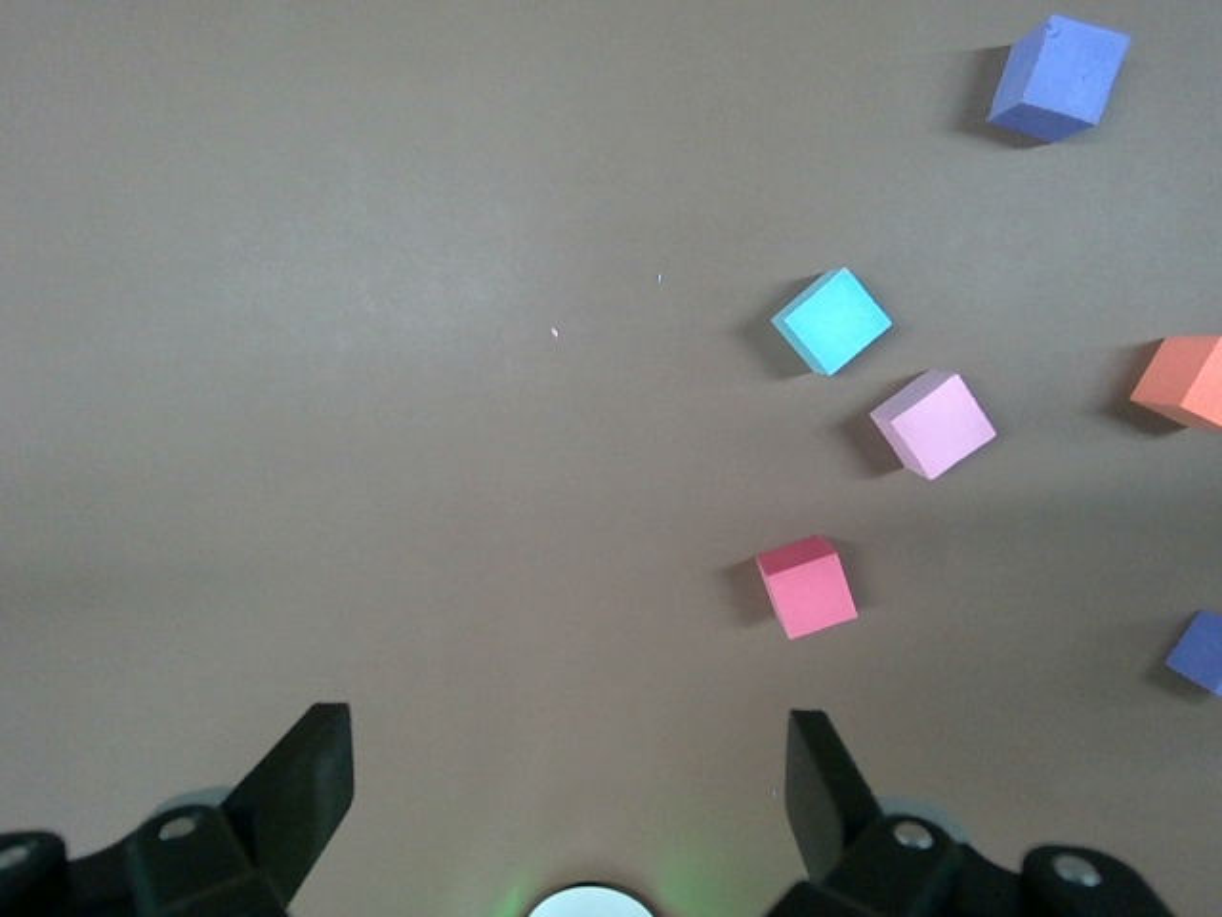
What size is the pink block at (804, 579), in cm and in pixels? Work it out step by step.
Real size ≈ 7.4 cm
Edge pixels: (793, 545), (821, 628)
Size in pixels = √((821 - 793)² + (628 - 545)²) = 88 px
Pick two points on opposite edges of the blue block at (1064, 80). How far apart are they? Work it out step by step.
Real size ≈ 7.9 cm
Edge pixels: (1006, 61), (1108, 95)
Size in pixels = √((1108 - 1006)² + (95 - 61)²) = 108 px
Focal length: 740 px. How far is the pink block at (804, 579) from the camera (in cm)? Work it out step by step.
Depth = focal length × real size / size in pixels = 740 × 7.4 / 88 = 62.2 cm
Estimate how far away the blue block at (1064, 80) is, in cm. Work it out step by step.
Depth = focal length × real size / size in pixels = 740 × 7.9 / 108 = 54.1 cm
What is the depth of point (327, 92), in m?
0.61
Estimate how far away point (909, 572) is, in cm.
66.6
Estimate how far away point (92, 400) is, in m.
0.66
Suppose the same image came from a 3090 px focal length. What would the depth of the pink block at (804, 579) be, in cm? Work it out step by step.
Depth = focal length × real size / size in pixels = 3090 × 7.4 / 88 = 259.8 cm
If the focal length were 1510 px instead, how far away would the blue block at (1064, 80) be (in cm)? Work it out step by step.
Depth = focal length × real size / size in pixels = 1510 × 7.9 / 108 = 110.5 cm
